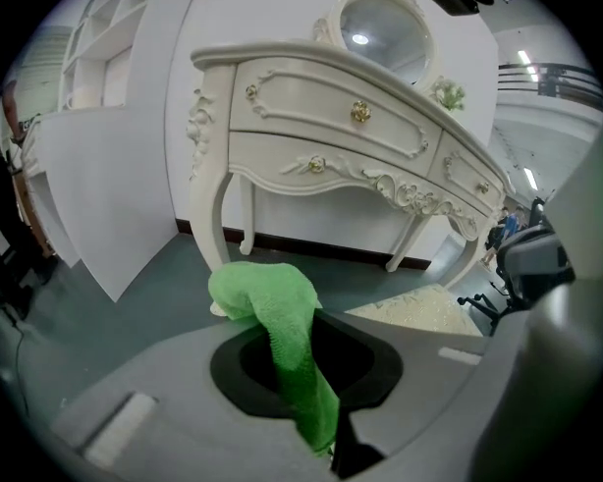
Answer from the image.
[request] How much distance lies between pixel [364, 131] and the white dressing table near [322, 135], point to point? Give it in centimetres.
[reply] 7.4 centimetres.
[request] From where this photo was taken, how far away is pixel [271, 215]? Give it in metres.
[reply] 0.795 metres.
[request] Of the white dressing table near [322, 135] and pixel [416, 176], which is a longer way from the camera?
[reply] Pixel [416, 176].
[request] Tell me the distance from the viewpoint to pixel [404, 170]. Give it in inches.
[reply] 9.9 inches.
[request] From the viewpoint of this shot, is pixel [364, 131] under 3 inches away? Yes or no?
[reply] No.
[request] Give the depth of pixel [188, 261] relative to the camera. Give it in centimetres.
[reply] 70.1 centimetres.
